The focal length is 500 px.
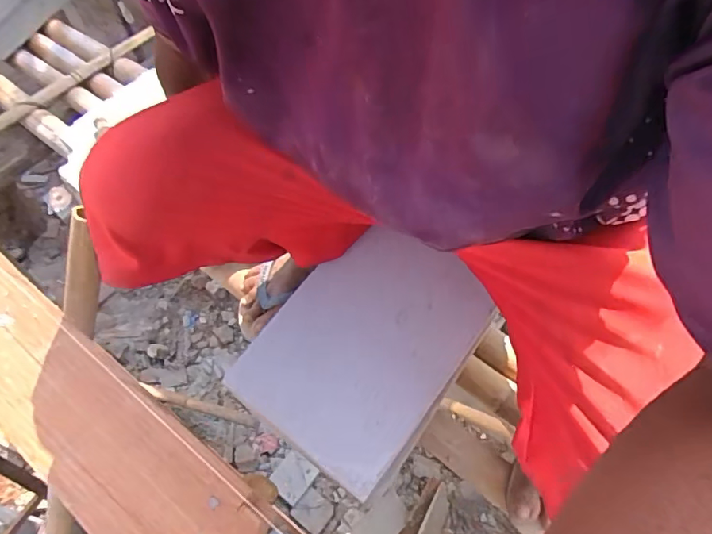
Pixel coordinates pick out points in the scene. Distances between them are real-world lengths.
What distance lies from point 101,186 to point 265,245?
0.178 m

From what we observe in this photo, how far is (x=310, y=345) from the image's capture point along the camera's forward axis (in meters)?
0.568

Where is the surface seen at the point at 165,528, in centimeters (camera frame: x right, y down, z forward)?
(-14.8, 20.2, 36.9)

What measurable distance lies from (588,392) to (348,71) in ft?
0.858

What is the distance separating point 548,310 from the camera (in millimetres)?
379

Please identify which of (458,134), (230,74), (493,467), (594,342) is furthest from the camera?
(493,467)

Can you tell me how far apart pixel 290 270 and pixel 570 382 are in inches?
20.05

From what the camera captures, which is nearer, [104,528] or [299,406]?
[104,528]

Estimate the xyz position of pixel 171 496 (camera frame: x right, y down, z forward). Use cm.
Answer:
(-14.9, 18.5, 38.5)

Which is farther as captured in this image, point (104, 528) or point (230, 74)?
point (104, 528)

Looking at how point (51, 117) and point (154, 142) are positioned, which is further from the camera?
point (51, 117)

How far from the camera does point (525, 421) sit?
43.4cm

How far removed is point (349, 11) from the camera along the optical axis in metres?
0.214

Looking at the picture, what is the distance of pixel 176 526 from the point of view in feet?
1.212

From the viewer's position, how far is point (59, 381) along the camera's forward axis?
1.459 feet

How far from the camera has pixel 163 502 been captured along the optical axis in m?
0.383

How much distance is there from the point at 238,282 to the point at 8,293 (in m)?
0.402

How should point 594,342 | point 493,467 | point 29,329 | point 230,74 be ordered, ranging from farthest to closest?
point 493,467 → point 29,329 → point 594,342 → point 230,74

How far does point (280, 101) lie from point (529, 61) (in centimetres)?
19.5

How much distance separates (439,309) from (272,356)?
0.657ft

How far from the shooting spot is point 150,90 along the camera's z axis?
42.40 inches

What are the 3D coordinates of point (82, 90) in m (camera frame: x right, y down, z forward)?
(-0.646, -0.415, 1.137)

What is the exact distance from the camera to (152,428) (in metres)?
0.422
